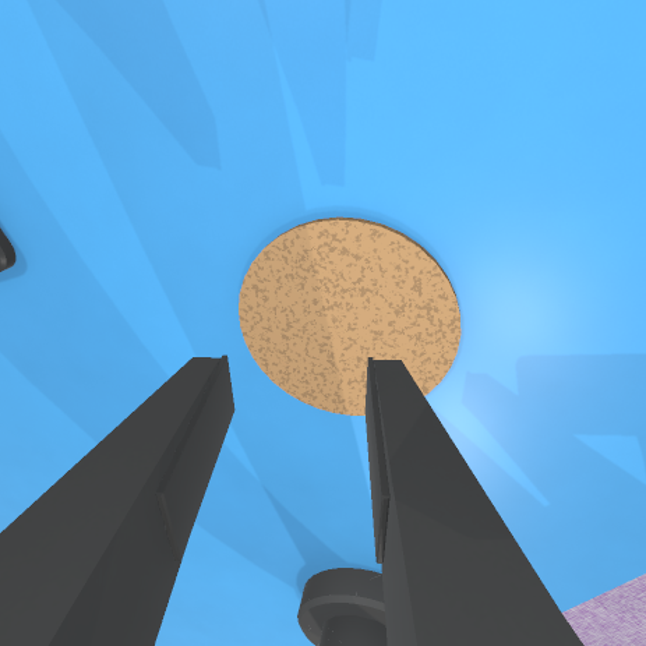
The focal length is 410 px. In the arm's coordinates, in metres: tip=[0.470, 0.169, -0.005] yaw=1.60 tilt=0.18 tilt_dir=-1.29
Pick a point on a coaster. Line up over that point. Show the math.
Coaster: at (346, 311)
Going straight down, the gripper lands at: (346, 273)
Error right in the image ≈ 0.000 m
Error up in the image ≈ -0.018 m
Image right, in the arm's axes = (cos(yaw), sin(yaw)) = (cos(1.60), sin(1.60)) = (-0.029, 1.000)
Image up, in the arm's axes = (-sin(yaw), cos(yaw)) = (-1.000, -0.029)
Move = error right × image right + error up × image up = 0.000 × (-0.029, 1.000) + (-0.018) × (-1.000, -0.029) = (0.018, 0.001) m
Target = tip + move = (0.470, 0.169) + (0.018, 0.001) = (0.488, 0.170) m
Distance to move = √(0.018² + 0.001²) = 0.018 m
Already lined up (within 0.02 m)? 0.018 < 0.02, so yes
